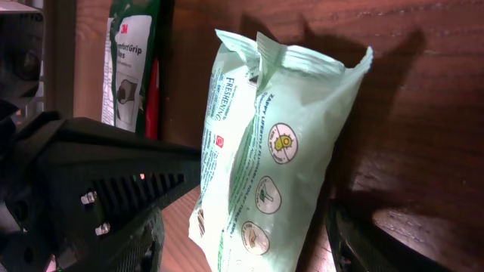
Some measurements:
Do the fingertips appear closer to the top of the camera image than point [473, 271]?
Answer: Yes.
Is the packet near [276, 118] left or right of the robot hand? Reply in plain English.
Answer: It's right for the packet near [276, 118].
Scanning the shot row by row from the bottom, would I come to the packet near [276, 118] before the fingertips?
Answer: No.
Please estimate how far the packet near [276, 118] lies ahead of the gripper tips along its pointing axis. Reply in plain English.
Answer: Approx. 0.5 cm.
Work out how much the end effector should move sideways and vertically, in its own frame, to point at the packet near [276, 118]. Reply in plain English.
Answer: Go 1.2 cm right and 4.2 cm up.
